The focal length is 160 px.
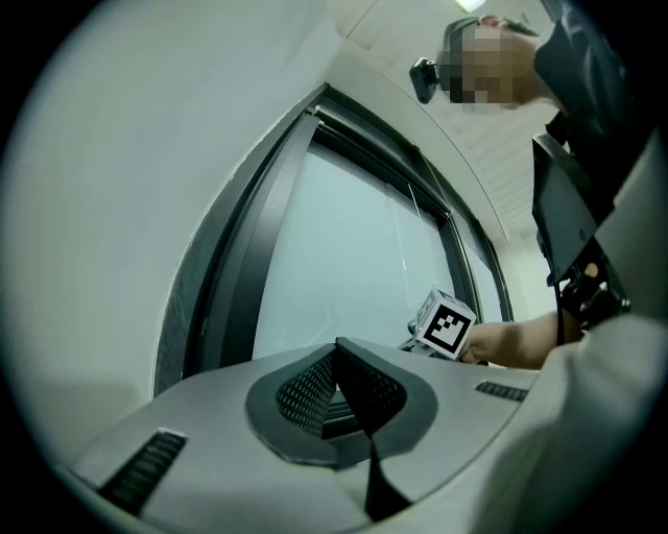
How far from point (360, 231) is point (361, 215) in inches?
2.45

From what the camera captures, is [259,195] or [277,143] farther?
[277,143]

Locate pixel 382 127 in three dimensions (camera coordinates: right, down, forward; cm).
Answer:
(38.6, -114.4, 101.4)

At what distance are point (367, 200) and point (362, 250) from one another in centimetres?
21.1

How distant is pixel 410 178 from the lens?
59.4cm

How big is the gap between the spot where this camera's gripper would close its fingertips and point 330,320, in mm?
194

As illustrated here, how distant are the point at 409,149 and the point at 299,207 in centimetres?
141.3

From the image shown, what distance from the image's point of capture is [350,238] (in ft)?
1.311

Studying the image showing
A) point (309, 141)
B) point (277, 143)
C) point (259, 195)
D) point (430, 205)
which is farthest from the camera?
point (430, 205)

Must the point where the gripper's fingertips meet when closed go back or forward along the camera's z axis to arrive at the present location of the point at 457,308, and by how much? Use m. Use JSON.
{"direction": "forward", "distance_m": 0.070}

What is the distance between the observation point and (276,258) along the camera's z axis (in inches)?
11.17

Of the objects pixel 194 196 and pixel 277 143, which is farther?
pixel 277 143

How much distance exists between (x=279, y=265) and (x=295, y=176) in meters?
0.172

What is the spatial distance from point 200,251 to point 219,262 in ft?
0.108

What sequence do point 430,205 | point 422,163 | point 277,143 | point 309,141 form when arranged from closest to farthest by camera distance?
point 277,143, point 309,141, point 430,205, point 422,163

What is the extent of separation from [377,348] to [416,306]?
0.428 m

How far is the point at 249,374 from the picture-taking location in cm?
6.1

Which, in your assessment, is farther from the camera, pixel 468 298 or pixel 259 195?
pixel 468 298

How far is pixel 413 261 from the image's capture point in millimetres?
520

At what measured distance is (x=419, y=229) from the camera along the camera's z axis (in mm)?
632

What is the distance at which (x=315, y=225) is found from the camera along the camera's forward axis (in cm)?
35.7

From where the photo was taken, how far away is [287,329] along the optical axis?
9.90 inches

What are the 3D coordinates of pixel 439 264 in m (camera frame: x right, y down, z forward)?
(0.470, -0.011, 0.633)

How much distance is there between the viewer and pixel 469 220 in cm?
163.6

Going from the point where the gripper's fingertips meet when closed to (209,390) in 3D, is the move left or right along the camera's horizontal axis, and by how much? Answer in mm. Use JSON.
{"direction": "left", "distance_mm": 59}

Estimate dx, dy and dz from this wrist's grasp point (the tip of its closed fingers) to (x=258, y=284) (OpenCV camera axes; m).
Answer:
(-0.107, -0.031, 0.080)

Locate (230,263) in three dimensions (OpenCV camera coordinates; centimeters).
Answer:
(-13.7, -0.5, 18.3)
